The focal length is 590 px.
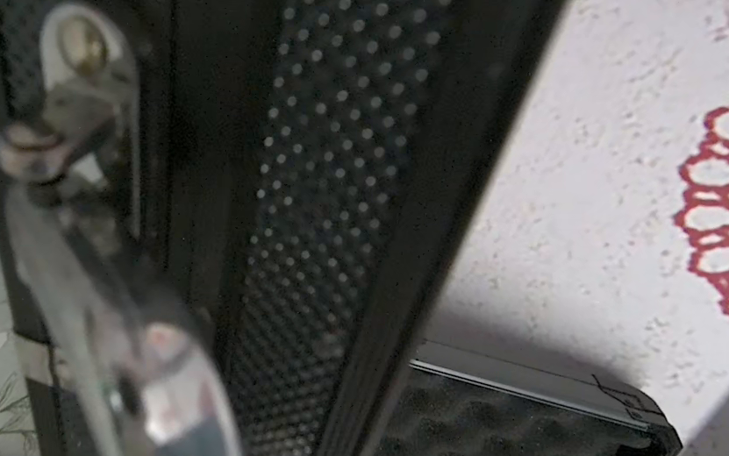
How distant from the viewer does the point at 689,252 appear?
1.525 feet

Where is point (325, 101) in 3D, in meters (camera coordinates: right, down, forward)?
(-0.005, -0.013, 0.065)

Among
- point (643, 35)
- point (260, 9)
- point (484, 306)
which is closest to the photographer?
point (260, 9)

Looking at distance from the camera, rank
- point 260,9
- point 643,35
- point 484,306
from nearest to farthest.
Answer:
point 260,9 → point 643,35 → point 484,306

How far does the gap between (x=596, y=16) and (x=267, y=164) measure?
41.6 centimetres

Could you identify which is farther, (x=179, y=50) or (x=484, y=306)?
(x=484, y=306)

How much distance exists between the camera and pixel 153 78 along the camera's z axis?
0.209 feet

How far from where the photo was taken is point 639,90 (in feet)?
1.463

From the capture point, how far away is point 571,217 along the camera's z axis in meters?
0.481

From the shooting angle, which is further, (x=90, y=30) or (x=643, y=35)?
(x=643, y=35)

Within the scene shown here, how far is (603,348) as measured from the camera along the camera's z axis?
50.2cm

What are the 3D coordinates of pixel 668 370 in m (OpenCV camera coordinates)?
(0.196, 0.094, 0.492)

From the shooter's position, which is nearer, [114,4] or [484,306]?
[114,4]

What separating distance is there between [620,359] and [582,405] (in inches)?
2.60

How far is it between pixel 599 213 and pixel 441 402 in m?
0.163

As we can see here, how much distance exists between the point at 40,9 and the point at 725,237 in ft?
1.530

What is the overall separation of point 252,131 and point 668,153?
431 mm

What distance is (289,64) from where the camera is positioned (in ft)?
0.207

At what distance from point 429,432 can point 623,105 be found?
0.246 meters

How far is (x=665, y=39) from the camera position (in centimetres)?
43.3

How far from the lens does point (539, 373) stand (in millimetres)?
458

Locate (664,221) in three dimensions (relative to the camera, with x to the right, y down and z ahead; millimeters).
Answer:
(182, -3, 465)

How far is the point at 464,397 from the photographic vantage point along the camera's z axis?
462 mm
